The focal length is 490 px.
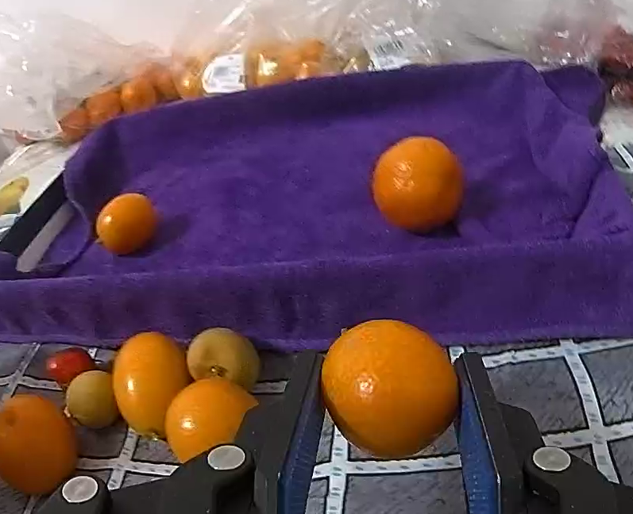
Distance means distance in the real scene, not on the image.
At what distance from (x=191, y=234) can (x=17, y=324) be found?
11.1 cm

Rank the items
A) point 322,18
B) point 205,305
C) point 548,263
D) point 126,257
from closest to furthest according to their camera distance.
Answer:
point 548,263 → point 205,305 → point 126,257 → point 322,18

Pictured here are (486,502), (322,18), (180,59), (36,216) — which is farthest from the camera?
(180,59)

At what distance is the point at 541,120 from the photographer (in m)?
0.24

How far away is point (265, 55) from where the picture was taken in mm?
402

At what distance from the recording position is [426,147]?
0.21m

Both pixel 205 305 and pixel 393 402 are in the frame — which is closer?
pixel 393 402

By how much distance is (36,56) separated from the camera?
363mm

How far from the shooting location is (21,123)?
1.310 feet

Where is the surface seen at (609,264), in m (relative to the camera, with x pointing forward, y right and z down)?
(0.147, 0.100, 0.003)

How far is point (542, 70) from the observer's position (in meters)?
0.31

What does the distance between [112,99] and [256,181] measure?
0.28 metres

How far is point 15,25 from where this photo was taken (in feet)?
1.16

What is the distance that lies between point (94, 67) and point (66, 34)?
0.149 ft

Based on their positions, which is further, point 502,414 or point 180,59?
point 180,59

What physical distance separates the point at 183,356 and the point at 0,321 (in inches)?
5.22

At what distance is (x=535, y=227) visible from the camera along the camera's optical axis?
0.676ft

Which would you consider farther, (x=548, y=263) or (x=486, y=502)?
(x=548, y=263)

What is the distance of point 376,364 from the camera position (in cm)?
10.0

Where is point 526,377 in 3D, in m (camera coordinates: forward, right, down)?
(0.154, 0.071, 0.042)

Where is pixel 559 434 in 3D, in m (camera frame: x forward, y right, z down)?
(0.133, 0.074, 0.057)

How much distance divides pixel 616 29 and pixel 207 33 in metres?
0.38

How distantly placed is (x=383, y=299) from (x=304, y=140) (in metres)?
0.19
